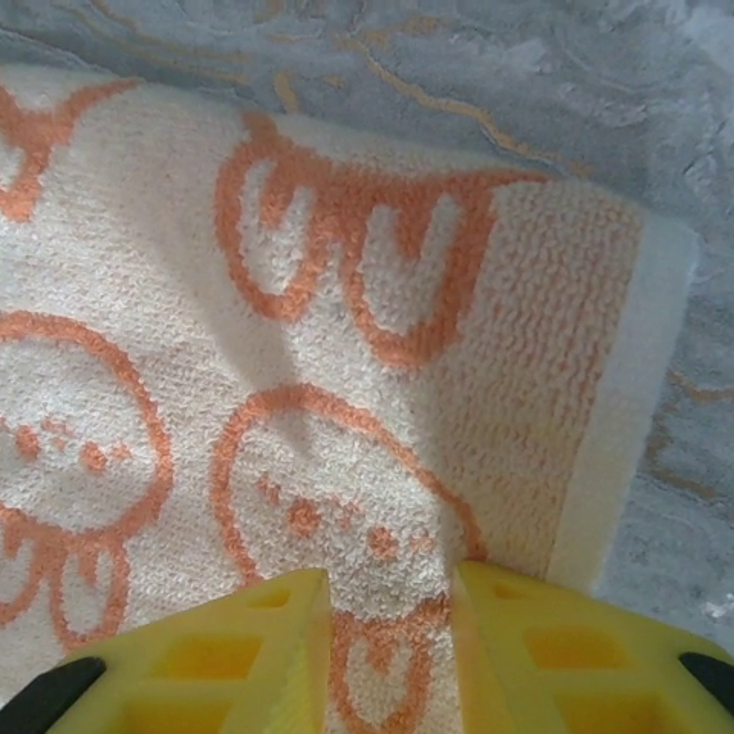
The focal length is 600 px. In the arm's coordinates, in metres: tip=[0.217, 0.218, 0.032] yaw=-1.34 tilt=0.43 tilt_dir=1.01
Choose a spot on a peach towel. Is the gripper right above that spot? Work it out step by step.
Peach towel: at (199, 306)
Going straight down, the gripper lands at: (401, 575)
Error right in the image ≈ -0.034 m
Error up in the image ≈ 0.045 m
Image right, in the arm's axes = (cos(yaw), sin(yaw)) = (cos(-1.34), sin(-1.34)) = (0.229, -0.973)
Image up, in the arm's axes = (-sin(yaw), cos(yaw)) = (0.973, 0.229)
Move = error right × image right + error up × image up = -0.034 × (0.229, -0.973) + 0.045 × (0.973, 0.229) = (0.036, 0.043) m
New position = tip + move = (0.217, 0.218) + (0.036, 0.043) = (0.253, 0.261) m
Length of the move = √(0.036² + 0.043²) = 0.056 m
Lined up (within 0.02 m)? 0.056 ≥ 0.02, so no
